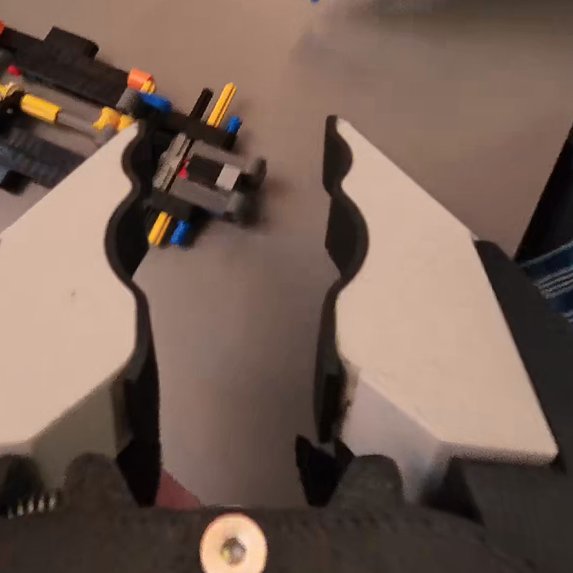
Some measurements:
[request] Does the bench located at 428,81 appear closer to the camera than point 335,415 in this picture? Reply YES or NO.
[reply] NO
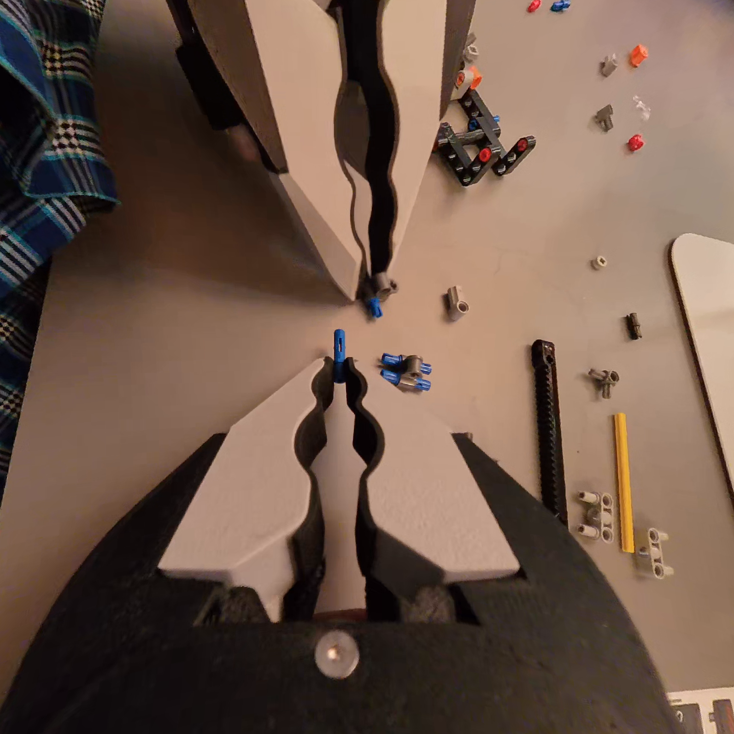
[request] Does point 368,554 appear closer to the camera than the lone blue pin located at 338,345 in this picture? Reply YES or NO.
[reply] YES
